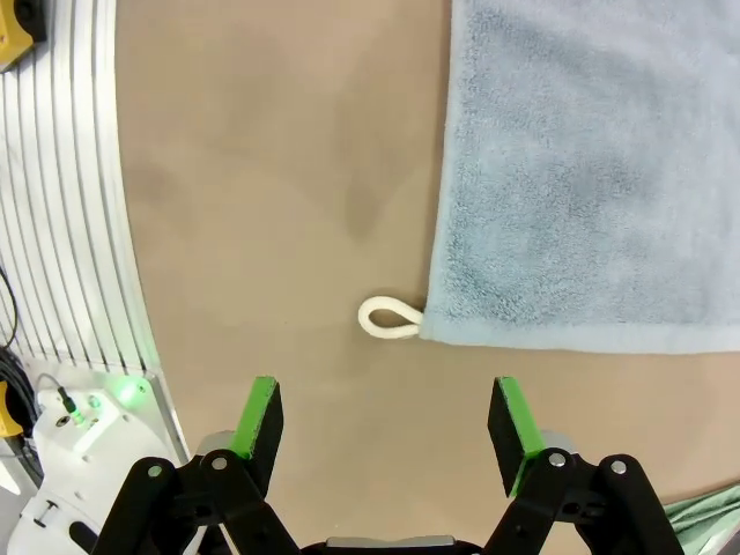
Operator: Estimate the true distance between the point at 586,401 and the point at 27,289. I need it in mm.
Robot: 579 millimeters.
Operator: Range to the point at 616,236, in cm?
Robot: 17.9 centimeters.
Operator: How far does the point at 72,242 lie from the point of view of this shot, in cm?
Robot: 35.8 centimeters.
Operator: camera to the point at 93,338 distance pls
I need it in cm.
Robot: 40.5 centimeters.
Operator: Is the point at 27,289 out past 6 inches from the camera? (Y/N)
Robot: Y.
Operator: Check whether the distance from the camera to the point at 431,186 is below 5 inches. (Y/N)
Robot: N.
